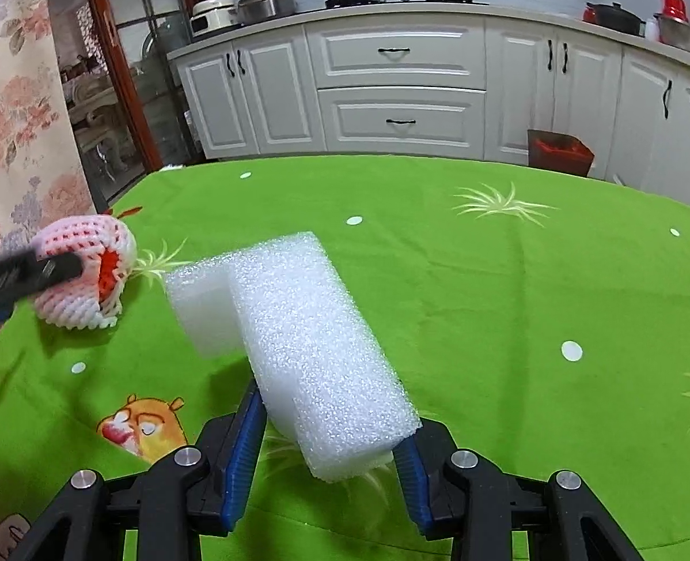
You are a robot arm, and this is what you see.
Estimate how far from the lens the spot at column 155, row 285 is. Its depth is about 0.221 meters.
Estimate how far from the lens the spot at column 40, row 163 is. Its depth is about 0.442 meters.
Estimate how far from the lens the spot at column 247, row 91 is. Its depth is about 1.523 meters.
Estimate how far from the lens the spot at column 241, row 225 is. Its depth is about 0.258 meters.
